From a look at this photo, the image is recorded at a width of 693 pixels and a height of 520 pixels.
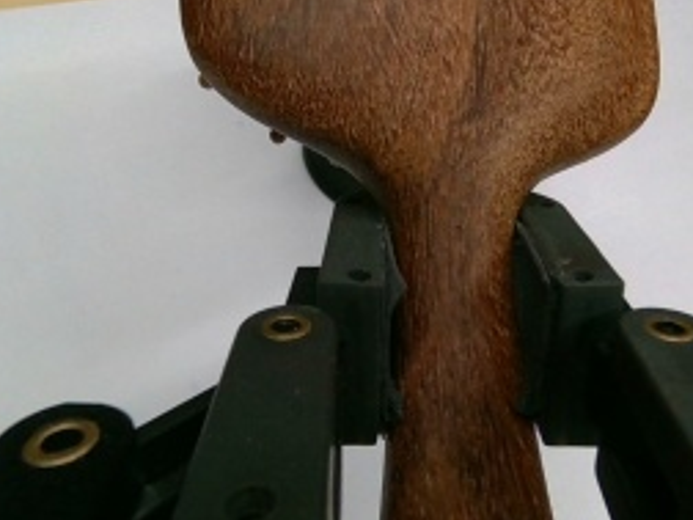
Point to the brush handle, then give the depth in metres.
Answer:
[457,364], 0.086 metres

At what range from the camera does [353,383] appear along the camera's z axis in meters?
0.080

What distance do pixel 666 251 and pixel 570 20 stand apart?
0.910ft

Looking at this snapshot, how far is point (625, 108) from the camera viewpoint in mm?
96

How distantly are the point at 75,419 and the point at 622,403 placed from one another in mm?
63

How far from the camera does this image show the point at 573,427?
8.1 cm

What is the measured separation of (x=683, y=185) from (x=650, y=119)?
5.6 cm

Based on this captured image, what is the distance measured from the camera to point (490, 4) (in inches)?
3.58

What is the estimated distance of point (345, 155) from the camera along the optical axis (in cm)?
9.7

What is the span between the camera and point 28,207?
0.878 ft

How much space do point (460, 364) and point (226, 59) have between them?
0.060 m

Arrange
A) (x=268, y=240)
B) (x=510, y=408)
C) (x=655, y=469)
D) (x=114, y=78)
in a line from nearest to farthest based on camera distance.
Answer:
1. (x=655, y=469)
2. (x=510, y=408)
3. (x=268, y=240)
4. (x=114, y=78)

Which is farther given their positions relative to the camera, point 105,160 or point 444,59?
point 105,160

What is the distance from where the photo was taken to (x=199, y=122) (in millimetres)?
310

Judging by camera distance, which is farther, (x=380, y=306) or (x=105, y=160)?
(x=105, y=160)

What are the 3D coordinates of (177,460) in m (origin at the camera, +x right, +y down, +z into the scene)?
(-0.019, 0.023, 0.072)

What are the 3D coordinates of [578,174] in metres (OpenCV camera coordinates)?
(0.139, -0.051, 0.343)

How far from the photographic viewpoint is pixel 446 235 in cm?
9.2
